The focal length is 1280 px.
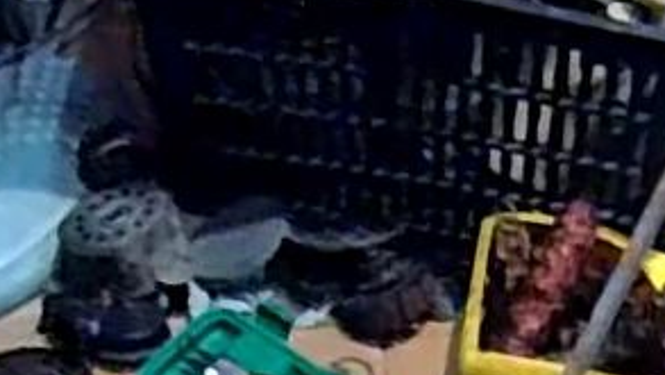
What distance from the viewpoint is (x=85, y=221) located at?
1.153 meters

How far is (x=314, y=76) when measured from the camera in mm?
1090

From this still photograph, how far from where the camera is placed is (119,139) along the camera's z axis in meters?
1.262

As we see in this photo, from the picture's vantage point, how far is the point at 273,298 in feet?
3.666

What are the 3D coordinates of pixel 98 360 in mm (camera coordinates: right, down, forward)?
(-196, 145, 1098)

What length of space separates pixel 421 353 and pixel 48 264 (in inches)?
13.95

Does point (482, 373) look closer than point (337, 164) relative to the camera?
Yes

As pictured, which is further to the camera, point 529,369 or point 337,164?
point 337,164

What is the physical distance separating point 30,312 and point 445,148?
39.3cm

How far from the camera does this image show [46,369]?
1088mm

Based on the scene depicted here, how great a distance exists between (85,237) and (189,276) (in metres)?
0.097

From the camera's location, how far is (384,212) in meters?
1.154

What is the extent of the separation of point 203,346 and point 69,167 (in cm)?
26.5

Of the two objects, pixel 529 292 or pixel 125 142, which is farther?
pixel 125 142

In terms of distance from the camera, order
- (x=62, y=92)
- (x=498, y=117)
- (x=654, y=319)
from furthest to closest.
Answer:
(x=62, y=92) → (x=498, y=117) → (x=654, y=319)

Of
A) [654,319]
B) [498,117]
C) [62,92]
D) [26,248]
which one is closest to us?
[654,319]

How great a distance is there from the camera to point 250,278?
3.757 feet

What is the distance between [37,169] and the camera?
4.063 feet

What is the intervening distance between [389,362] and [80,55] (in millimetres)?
575

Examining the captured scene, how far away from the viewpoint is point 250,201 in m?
1.170

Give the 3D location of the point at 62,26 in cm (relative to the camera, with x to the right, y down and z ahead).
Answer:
(-30.7, -18.4, 148.3)

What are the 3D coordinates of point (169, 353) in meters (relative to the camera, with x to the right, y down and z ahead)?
(-0.135, 0.137, 1.074)

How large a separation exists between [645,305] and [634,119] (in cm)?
15.5
